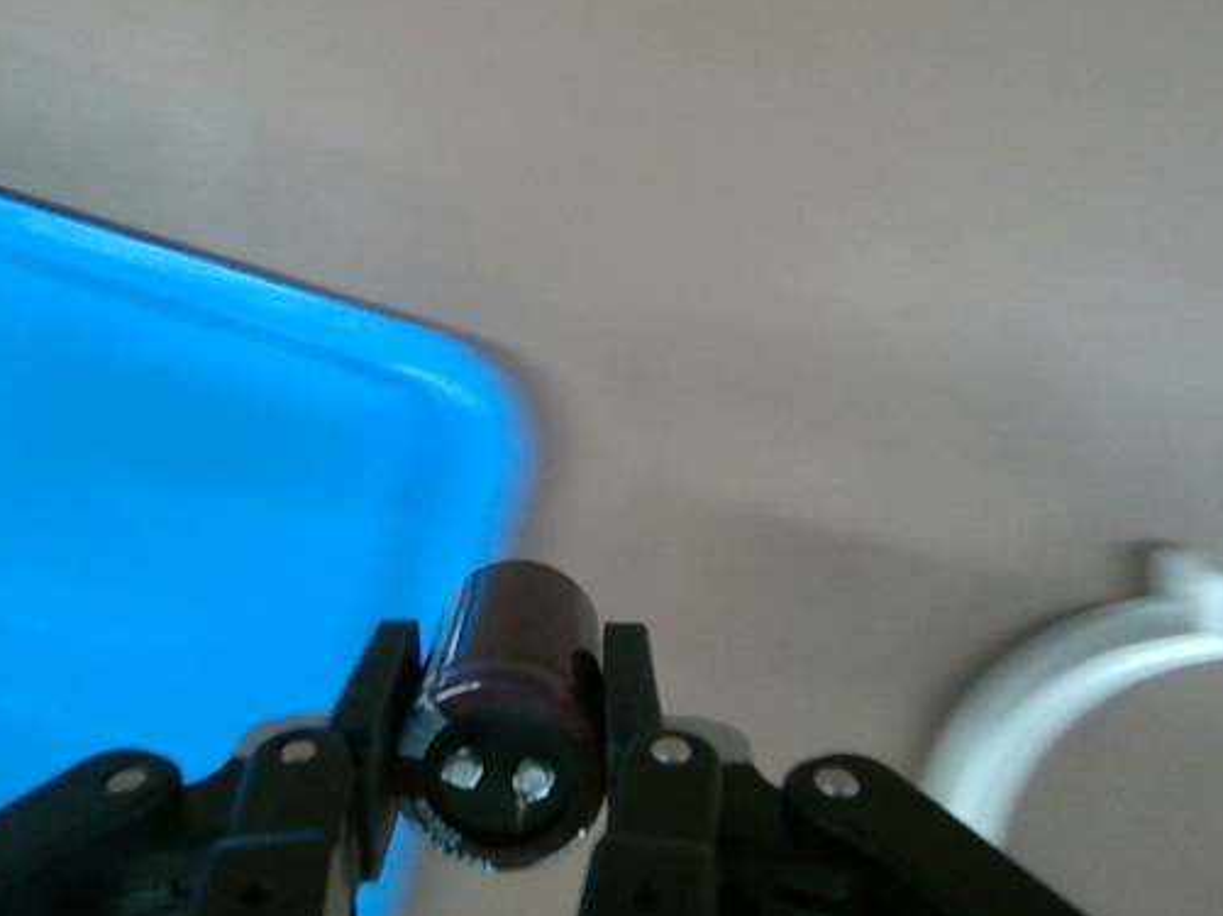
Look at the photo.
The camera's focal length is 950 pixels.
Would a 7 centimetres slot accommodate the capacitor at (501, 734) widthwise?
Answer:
yes
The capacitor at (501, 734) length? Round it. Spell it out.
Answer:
five centimetres
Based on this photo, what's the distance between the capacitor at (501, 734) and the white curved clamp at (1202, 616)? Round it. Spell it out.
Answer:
twenty-five centimetres
